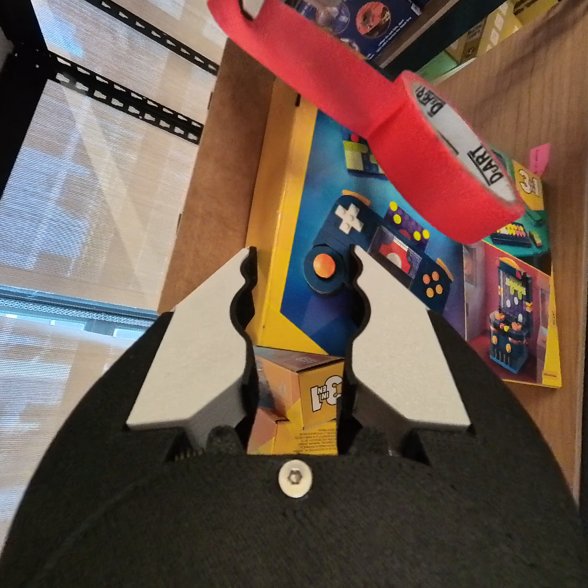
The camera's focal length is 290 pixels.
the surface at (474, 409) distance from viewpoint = 65mm
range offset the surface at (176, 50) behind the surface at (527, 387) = 369mm
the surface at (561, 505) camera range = 51mm
